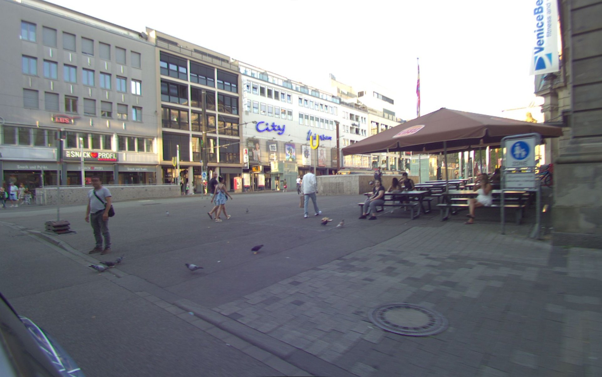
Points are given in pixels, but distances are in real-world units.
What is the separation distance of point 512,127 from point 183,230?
375 inches

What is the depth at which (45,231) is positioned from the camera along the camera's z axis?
9826 mm

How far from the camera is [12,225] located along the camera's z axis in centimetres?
1228

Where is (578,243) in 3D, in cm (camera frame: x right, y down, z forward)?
(504, 97, 557)

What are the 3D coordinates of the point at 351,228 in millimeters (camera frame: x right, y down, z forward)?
(1541, 1133, 8817)

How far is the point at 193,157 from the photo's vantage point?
144ft

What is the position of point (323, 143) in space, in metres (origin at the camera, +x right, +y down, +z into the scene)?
(5.89, -9.25, 67.04)

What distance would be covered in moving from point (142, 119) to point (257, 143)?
18.7 meters

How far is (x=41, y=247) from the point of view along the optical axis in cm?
767

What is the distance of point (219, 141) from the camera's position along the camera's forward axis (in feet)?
155

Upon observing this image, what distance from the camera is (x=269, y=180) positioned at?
6054cm

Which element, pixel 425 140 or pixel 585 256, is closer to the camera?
pixel 585 256

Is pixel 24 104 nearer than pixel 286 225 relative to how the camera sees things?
No

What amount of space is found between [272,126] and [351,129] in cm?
2840

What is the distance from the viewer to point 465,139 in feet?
25.4

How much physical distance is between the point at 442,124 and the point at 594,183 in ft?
13.3

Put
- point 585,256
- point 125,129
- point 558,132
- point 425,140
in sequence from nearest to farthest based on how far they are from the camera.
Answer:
point 585,256 < point 425,140 < point 558,132 < point 125,129

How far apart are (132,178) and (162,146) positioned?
854 centimetres

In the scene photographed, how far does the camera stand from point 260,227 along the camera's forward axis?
376 inches

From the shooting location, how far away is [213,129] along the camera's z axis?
46475 mm

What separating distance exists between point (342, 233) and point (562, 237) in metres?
4.45

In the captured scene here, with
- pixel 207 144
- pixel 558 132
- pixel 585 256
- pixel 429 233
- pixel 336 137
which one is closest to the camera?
pixel 585 256

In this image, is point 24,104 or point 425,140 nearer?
point 425,140
